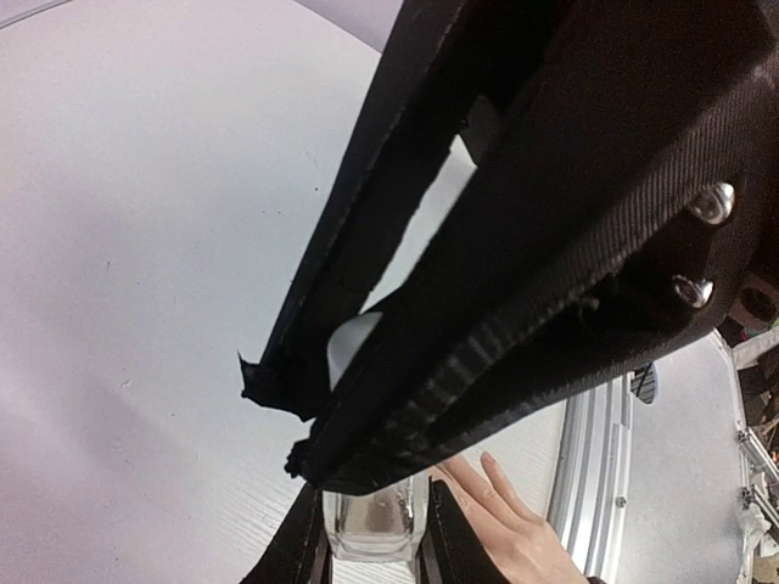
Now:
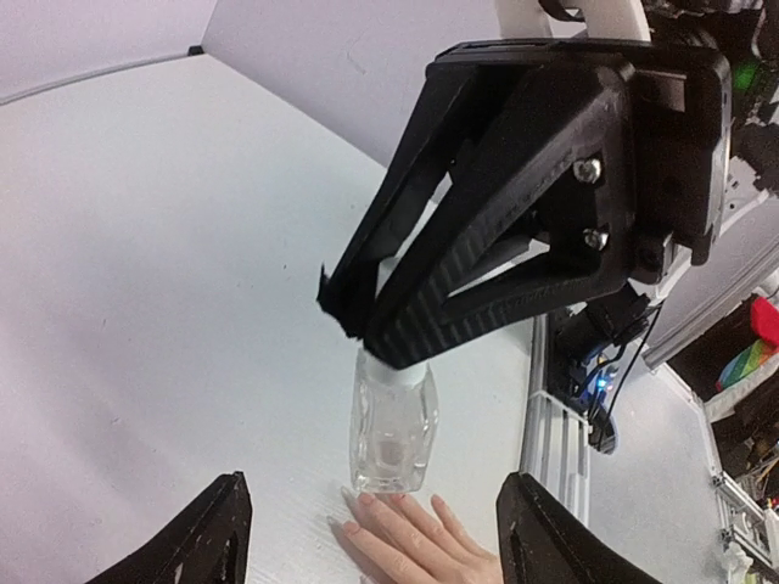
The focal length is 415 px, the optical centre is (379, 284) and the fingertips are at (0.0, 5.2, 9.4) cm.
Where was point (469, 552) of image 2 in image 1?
[520, 518]
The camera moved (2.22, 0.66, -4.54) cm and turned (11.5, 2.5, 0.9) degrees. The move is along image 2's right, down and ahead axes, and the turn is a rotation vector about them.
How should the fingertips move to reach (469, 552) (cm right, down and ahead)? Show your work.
Same point in image 1: (520, 518)
Lens distortion: too large to triangulate
Depth by eye ≈ 25.0 cm
Right of the camera ≈ 6.5 cm
Down from the camera ≈ 19.2 cm
From the fingertips = (right, down, depth) - fingertips = (6.5, 19.2, 25.0) - (0.0, 5.2, 9.4) = (6.5, 14.0, 15.6) cm
Between the fingers? no
